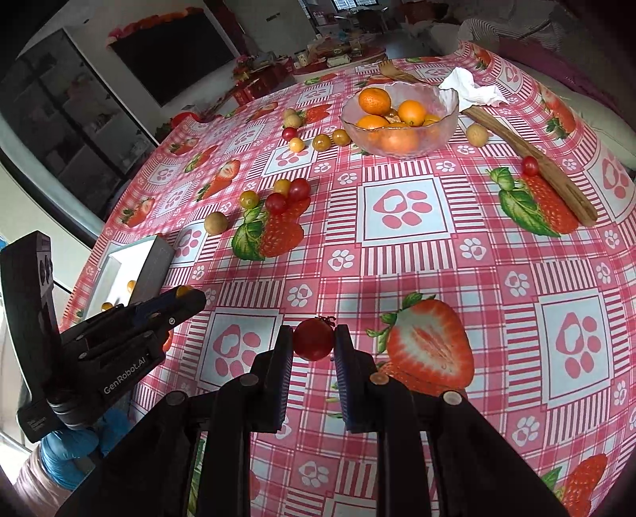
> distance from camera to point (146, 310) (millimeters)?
Point (146, 310) sits about 159 mm away.
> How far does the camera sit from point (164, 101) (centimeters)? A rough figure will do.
That's 169 cm.
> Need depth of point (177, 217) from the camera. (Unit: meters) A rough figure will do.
0.34 m from the camera.
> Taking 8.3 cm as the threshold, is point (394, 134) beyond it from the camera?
yes
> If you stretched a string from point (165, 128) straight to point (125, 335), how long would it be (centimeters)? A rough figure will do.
They're about 252 cm apart.
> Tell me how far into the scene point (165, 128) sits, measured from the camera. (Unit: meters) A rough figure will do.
1.74 m, roughly.
